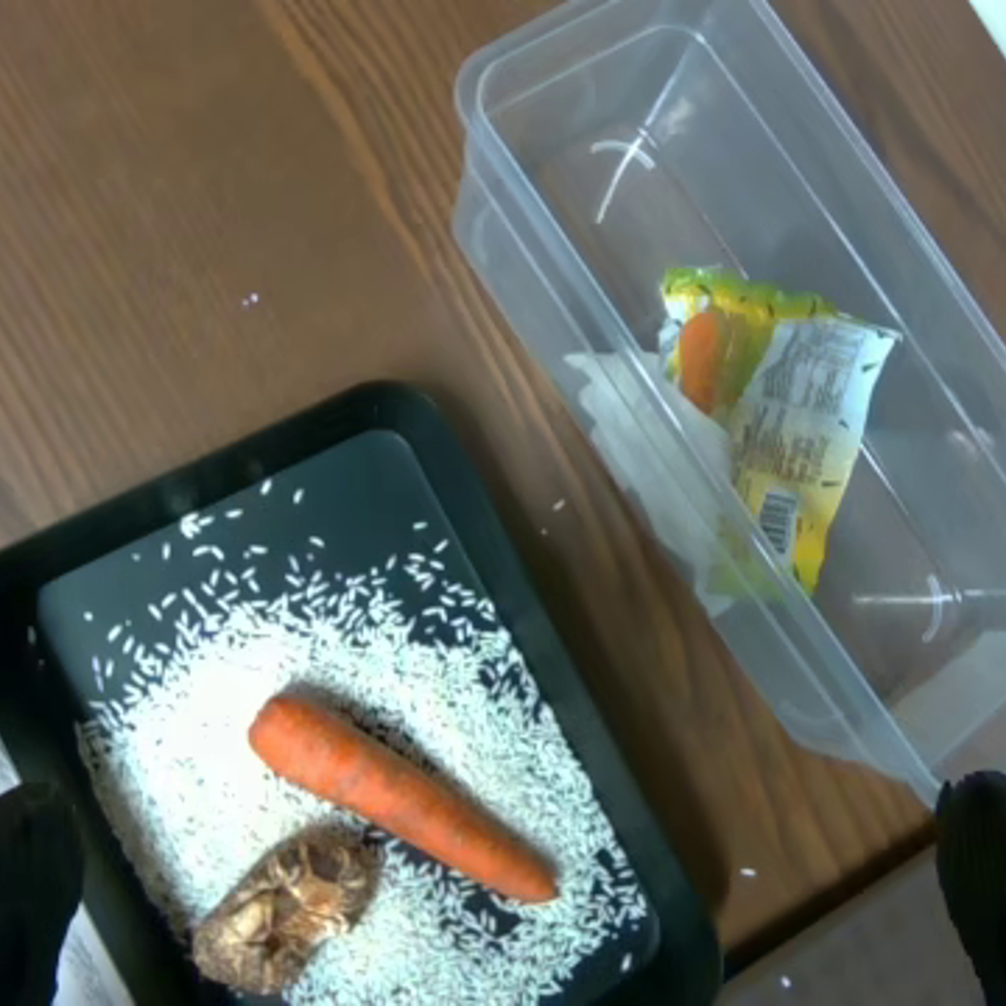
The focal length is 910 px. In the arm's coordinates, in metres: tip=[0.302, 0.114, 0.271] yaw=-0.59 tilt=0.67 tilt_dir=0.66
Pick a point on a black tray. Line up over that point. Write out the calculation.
Black tray: at (32, 680)
Where the gripper would land: (336, 703)
Offset right in the image ≈ -0.113 m
Offset up in the image ≈ 0.009 m
Image right, in the arm's axes = (cos(yaw), sin(yaw)) = (cos(-0.59), sin(-0.59)) = (0.831, -0.556)
Image up, in the arm's axes = (-sin(yaw), cos(yaw)) = (0.556, 0.831)
Move = offset right × image right + offset up × image up = -0.113 × (0.831, -0.556) + 0.009 × (0.556, 0.831) = (-0.089, 0.070) m
Goal = tip + move = (0.302, 0.114) + (-0.089, 0.070) = (0.213, 0.184) m
Distance to move = √((-0.089)² + 0.070²) = 0.113 m
Lined up already (within 0.02 m)? 0.113 ≥ 0.02, so no
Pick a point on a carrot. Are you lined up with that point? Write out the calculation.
Carrot: at (311, 744)
Where the gripper would land: (336, 703)
Offset right in the image ≈ -0.011 m
Offset up in the image ≈ -0.013 m
Image right, in the arm's axes = (cos(yaw), sin(yaw)) = (cos(-0.59), sin(-0.59)) = (0.831, -0.556)
Image up, in the arm's axes = (-sin(yaw), cos(yaw)) = (0.556, 0.831)
Move = offset right × image right + offset up × image up = -0.011 × (0.831, -0.556) + (-0.013) × (0.556, 0.831) = (-0.016, -0.005) m
Goal = tip + move = (0.302, 0.114) + (-0.016, -0.005) = (0.286, 0.109) m
Distance to move = √((-0.016)² + (-0.005)²) = 0.017 m
Lined up (within 0.02 m)? 0.017 < 0.02, so yes
